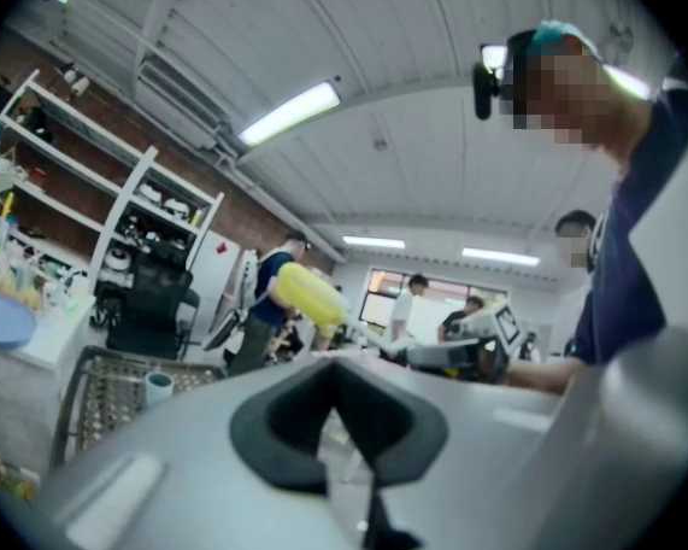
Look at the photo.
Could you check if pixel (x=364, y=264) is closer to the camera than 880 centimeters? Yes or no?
yes

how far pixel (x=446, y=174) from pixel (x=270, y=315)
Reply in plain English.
Measured point to point, pixel (x=446, y=174) and pixel (x=270, y=315) are 222.9 centimeters apart.

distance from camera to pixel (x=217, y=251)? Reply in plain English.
Pixel (x=217, y=251) lies at roughly 197.8 centimeters from the camera.

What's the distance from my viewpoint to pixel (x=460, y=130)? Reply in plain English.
The estimated depth of pixel (x=460, y=130) from the camera is 117.2 centimeters.

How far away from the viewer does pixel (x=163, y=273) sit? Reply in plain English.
The depth of pixel (x=163, y=273) is 108.1 centimeters.

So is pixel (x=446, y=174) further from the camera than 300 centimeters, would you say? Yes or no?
no

